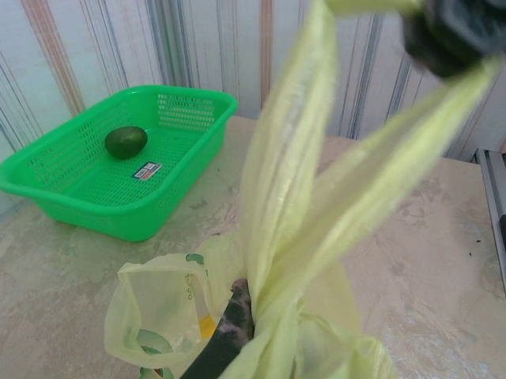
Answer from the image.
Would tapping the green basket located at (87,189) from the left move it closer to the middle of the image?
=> yes
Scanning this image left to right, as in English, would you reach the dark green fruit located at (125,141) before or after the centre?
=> before
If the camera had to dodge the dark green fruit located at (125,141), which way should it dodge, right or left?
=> right
